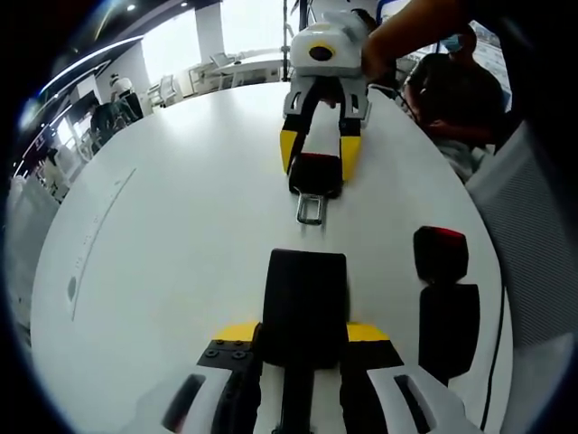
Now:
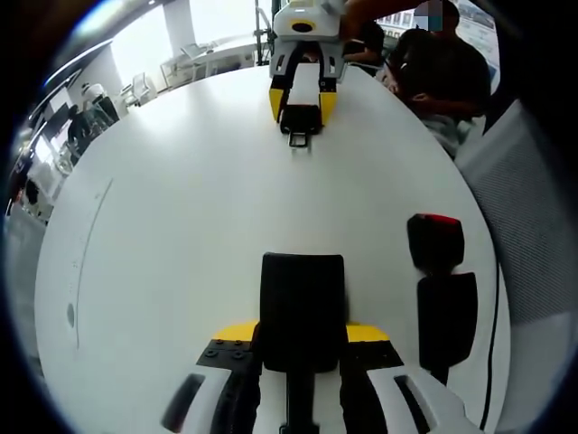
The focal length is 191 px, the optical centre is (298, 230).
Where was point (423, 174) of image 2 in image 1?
[431, 192]
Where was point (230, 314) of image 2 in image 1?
[234, 306]
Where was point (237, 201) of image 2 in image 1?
[254, 203]
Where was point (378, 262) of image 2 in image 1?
[383, 270]
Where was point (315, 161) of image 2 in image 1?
hidden
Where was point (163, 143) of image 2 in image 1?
[186, 144]
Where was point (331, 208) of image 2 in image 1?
[342, 217]
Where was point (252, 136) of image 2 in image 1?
[272, 147]
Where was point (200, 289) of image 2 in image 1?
[208, 280]
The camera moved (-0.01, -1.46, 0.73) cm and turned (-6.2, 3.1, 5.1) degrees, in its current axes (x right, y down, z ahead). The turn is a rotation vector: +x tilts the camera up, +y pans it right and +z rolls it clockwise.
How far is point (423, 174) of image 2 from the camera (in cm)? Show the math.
Same point in image 1: (431, 192)
Lens distortion: too large to triangulate
Depth by eye ≈ 18.8 cm
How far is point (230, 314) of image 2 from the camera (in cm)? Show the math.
Same point in image 1: (234, 306)
Lens distortion: too large to triangulate
Depth by eye ≈ 12.7 cm
